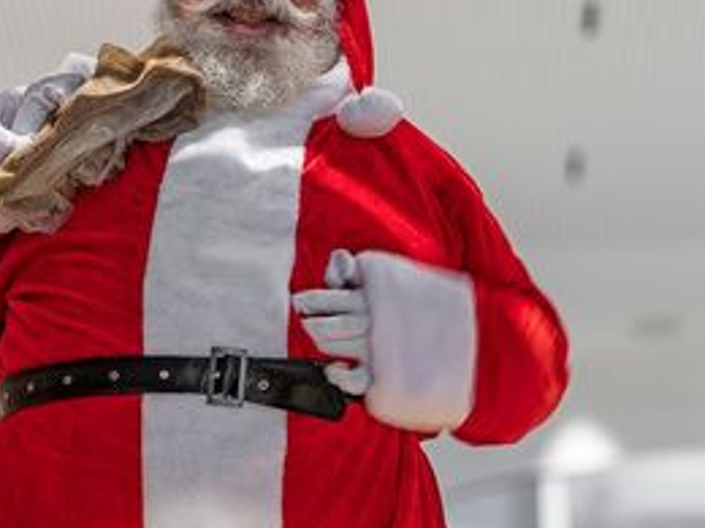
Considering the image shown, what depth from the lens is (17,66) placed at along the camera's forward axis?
391 inches

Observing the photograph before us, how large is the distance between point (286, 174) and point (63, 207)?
0.23 m

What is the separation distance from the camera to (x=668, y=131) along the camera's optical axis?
10995 mm

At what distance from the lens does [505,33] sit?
31.7ft

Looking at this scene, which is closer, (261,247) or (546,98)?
(261,247)

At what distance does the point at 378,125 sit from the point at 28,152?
0.38 m

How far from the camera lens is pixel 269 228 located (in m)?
2.85

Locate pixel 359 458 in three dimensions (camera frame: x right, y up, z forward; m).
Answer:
(0.01, -0.19, 2.81)

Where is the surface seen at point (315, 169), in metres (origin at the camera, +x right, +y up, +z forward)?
(-0.04, 0.10, 2.92)

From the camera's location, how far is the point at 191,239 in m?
2.85

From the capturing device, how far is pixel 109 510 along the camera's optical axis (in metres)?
2.74

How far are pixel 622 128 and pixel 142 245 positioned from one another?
324 inches

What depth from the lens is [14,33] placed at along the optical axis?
953cm

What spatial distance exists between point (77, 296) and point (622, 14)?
6.78 meters

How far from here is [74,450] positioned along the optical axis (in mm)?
2764

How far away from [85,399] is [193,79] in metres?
0.36

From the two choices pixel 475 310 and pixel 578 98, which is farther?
pixel 578 98

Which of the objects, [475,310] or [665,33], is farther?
[665,33]

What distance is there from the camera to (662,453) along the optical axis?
608 inches

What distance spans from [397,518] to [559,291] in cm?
1099

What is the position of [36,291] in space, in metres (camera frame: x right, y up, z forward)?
(-0.32, -0.03, 2.88)
